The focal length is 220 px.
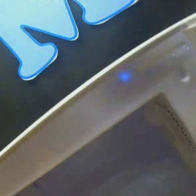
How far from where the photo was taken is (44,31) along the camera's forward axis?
1.534 feet

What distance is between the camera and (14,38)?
47.3cm

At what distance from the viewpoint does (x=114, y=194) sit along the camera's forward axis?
12.34 inches

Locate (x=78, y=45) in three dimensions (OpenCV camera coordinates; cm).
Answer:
(-4.1, -13.5, 46.8)

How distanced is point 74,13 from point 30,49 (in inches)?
5.32

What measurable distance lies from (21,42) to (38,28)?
0.172ft

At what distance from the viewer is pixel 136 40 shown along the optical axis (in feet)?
1.506

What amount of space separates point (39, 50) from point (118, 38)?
173 millimetres

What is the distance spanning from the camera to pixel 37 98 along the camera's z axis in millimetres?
484

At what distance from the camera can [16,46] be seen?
474 millimetres

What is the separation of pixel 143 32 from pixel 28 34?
0.253 m

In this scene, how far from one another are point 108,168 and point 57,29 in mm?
355

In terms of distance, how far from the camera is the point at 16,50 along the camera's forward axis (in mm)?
475

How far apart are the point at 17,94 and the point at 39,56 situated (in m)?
0.112

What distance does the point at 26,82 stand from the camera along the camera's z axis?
18.95 inches

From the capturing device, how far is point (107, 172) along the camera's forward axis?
35.1 centimetres

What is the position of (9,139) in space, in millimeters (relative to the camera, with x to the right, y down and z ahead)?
(-216, 109, 493)

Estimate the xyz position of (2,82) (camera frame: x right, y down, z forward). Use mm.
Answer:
(-222, -52, 484)
